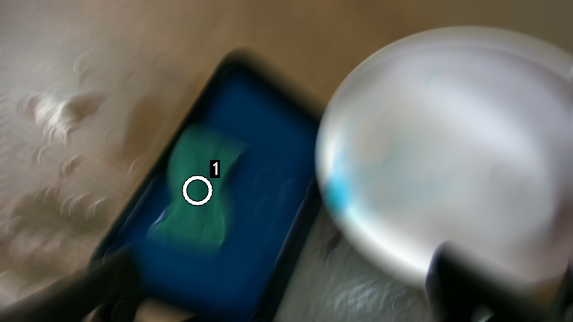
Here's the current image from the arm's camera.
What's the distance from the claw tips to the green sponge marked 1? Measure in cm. 22.3
